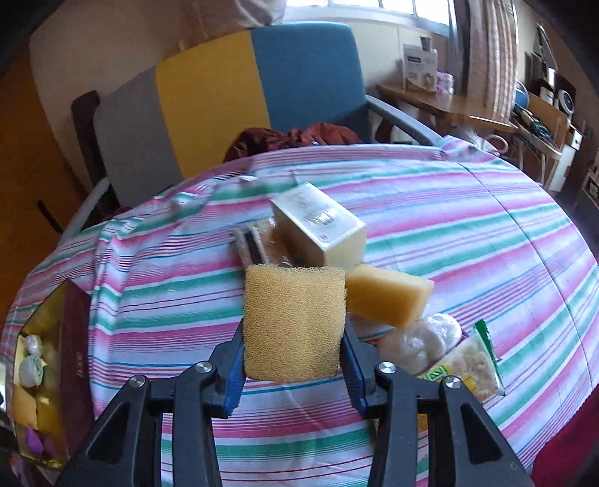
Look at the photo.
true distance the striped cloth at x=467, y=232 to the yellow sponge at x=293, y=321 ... 277 mm
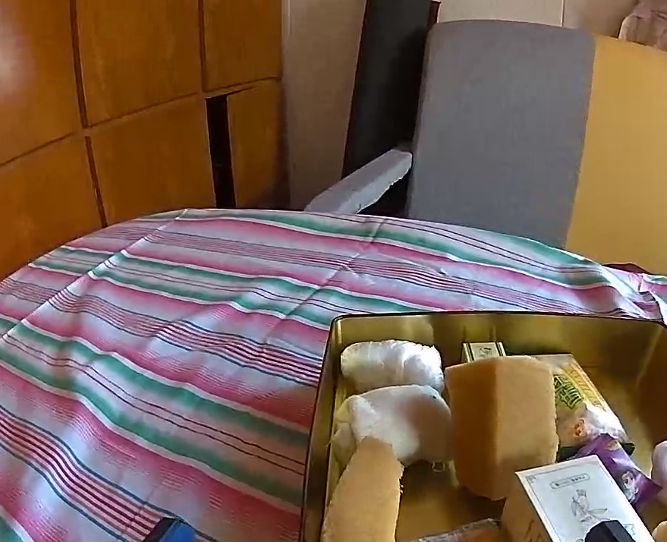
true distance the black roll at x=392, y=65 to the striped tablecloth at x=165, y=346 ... 950 mm
